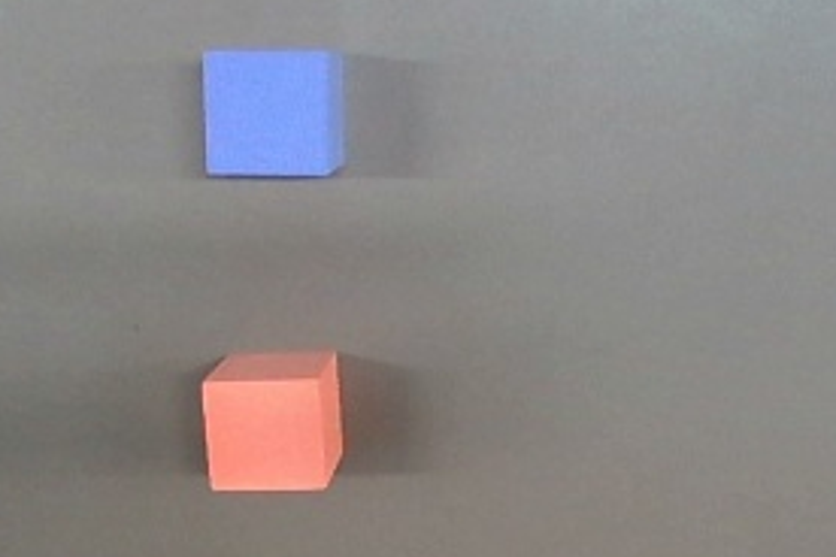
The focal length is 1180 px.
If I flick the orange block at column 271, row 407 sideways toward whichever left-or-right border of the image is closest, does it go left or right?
Left

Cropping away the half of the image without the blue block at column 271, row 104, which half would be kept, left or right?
Left

